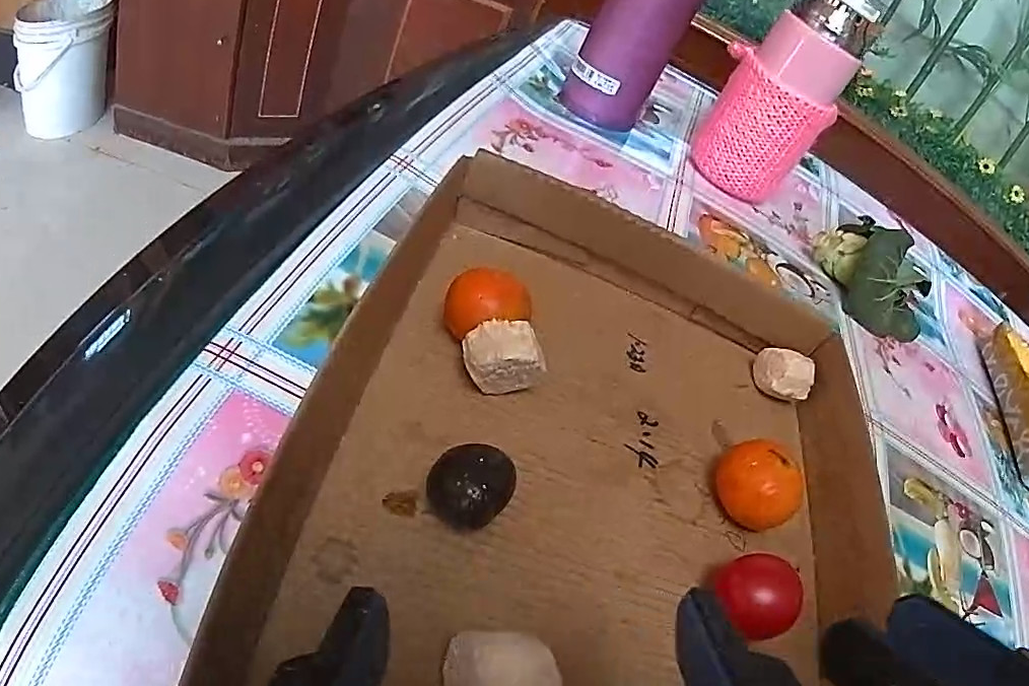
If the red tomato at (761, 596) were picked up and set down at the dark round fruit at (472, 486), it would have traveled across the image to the left.
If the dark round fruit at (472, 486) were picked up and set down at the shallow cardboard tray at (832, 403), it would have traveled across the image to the right.
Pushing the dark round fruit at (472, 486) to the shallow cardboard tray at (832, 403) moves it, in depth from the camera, farther
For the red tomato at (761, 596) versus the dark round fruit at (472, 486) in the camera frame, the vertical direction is down.
